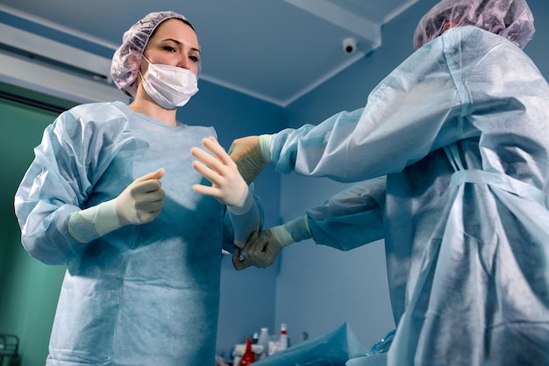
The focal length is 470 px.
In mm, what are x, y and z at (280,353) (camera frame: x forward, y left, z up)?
(1083, -13, -395)

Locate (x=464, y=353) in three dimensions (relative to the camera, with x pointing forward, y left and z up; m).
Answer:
(0.71, -0.29, -0.26)

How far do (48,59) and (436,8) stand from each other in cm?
193

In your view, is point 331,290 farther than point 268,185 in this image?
No

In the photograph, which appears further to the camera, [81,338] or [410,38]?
[410,38]

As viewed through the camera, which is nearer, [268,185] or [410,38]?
[410,38]

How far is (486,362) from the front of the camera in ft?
2.28

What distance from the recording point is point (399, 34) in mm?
2375

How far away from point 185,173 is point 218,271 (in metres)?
0.26

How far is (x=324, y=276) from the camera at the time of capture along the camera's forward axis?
8.07 feet

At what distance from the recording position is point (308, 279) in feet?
8.39

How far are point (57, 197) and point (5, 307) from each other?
8.64ft

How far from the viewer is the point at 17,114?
9.40 ft

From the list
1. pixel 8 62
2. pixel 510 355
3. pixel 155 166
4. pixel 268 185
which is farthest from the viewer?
pixel 268 185

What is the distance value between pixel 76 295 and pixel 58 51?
5.62 ft

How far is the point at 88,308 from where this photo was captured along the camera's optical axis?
39.4 inches

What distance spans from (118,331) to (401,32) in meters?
2.00

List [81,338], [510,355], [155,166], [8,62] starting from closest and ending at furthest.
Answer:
[510,355]
[81,338]
[155,166]
[8,62]

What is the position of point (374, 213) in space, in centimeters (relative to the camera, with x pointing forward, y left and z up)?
(125, -27, -8)

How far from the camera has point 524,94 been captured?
0.85 meters

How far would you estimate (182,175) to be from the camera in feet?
3.84

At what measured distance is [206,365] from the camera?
42.6 inches

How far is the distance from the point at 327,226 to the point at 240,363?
1.35m
